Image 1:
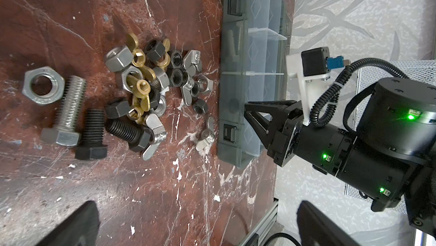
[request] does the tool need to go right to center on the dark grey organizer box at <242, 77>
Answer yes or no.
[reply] yes
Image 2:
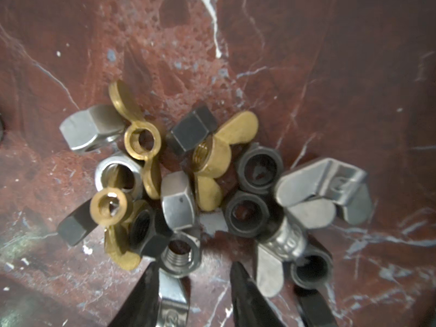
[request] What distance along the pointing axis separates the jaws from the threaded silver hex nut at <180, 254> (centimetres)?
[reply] about 0.9 cm
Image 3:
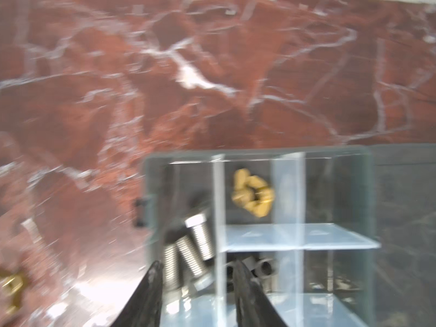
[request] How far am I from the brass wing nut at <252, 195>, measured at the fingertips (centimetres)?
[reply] about 11.8 cm
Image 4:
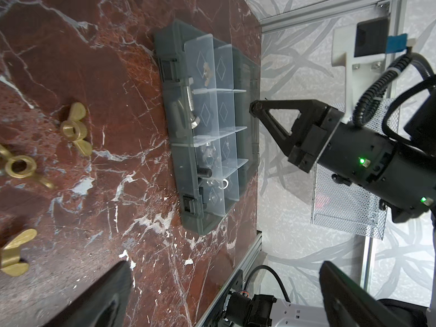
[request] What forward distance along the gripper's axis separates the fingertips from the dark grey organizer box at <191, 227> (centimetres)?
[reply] about 17.9 cm
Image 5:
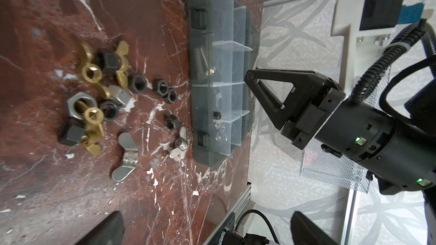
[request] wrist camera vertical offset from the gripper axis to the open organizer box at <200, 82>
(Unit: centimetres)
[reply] up: 2.2 cm
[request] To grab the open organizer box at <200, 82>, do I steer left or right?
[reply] left
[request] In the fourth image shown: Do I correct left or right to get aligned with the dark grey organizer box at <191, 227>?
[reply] left
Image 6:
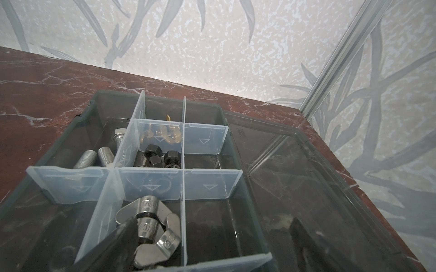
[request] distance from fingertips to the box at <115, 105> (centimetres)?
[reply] about 24.2 cm
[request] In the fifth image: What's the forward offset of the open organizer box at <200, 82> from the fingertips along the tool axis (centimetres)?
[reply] about 23.0 cm
